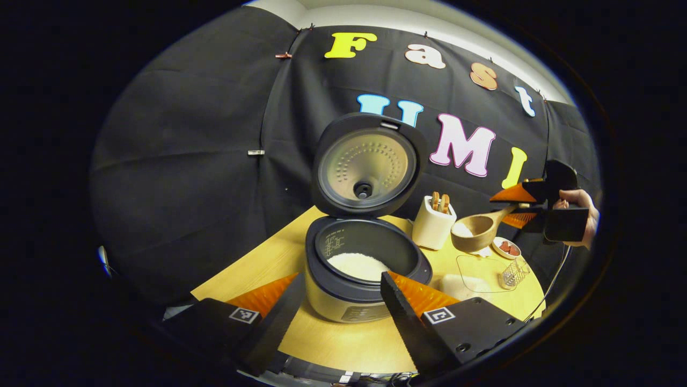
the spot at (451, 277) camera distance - 0.385 metres
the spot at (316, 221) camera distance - 0.378 metres
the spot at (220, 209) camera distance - 0.679 metres
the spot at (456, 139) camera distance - 0.694 metres
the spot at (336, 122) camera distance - 0.253 metres
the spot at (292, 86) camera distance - 0.774 metres
